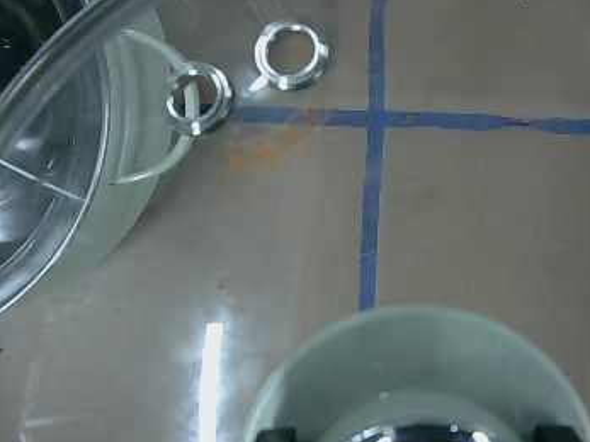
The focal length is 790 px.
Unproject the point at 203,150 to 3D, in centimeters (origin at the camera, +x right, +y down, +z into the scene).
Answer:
(-5.5, -4.3, 48.1)

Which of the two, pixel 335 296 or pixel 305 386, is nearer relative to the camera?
pixel 305 386

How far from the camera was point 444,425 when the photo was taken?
132mm

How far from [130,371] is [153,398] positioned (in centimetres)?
2.3

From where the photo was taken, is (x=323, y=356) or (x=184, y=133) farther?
(x=184, y=133)

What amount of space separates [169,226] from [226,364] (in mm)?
96

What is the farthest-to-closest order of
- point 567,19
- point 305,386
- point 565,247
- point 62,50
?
point 565,247 > point 567,19 > point 62,50 > point 305,386

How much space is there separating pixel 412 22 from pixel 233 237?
170mm

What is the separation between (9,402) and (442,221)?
0.302 meters

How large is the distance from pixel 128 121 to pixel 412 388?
23.7 centimetres

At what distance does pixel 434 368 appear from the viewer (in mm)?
151

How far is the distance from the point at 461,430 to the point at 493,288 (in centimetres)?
36.9

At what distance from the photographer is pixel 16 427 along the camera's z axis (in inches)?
21.02

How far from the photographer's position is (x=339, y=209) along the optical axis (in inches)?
19.13

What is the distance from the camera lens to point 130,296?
0.504 meters

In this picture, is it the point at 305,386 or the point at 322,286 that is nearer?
the point at 305,386

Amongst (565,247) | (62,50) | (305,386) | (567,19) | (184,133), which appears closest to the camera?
(305,386)

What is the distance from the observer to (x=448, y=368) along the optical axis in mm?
151

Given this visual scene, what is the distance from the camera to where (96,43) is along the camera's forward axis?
0.192 metres

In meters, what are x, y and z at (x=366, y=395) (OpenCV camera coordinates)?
(0.014, 0.033, 0.152)

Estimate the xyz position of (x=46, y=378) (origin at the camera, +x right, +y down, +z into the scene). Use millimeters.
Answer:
(-157, 99, 520)

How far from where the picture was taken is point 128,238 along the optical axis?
496mm

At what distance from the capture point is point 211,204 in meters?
0.488
